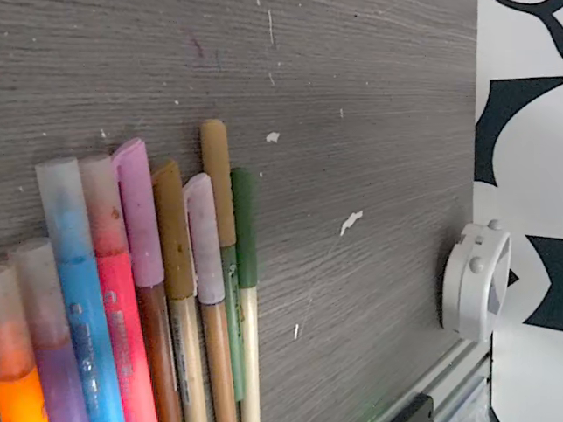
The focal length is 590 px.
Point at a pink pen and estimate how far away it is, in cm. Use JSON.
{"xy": [96, 169], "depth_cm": 22.4}
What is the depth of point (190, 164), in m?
0.28
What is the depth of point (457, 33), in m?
0.57
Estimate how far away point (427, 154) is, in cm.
52.4
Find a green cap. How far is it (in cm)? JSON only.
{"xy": [242, 179], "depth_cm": 30.1}
